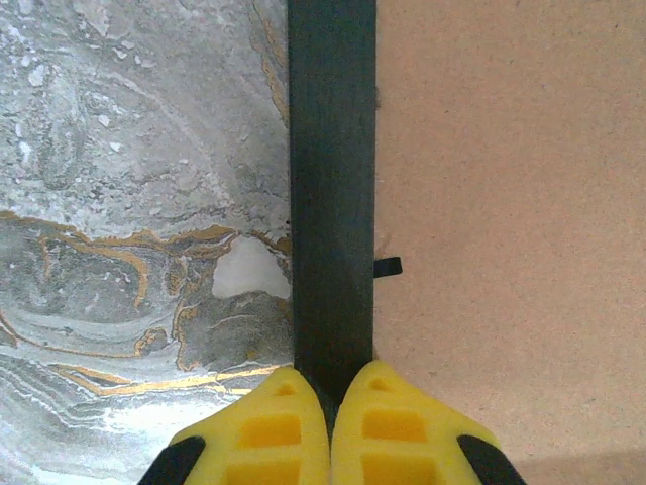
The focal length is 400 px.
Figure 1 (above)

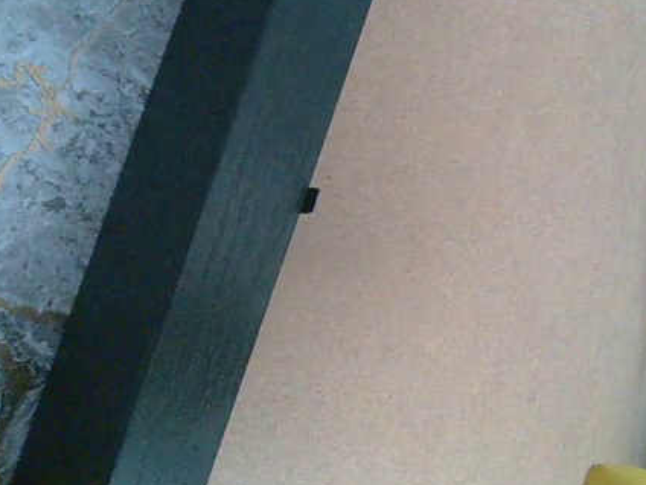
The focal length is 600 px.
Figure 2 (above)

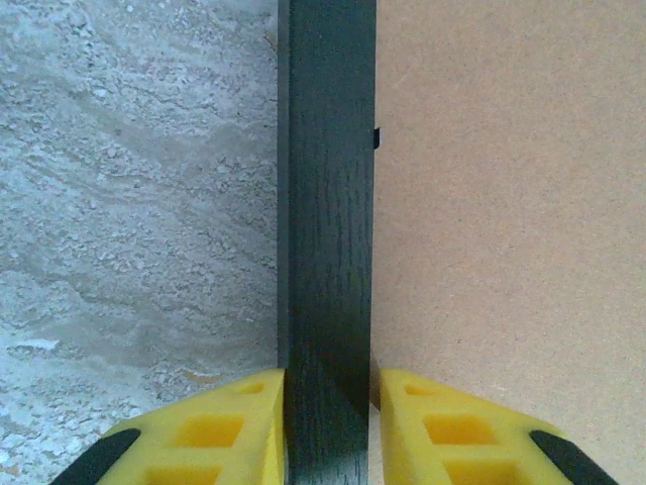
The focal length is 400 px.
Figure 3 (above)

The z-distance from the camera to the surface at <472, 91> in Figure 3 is 4.4 inches.
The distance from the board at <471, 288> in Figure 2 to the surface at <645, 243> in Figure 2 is 5.8 inches.
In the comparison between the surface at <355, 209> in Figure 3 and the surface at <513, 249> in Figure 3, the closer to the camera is the surface at <355, 209> in Figure 3.
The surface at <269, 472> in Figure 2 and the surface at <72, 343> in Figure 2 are 2.5 inches apart.
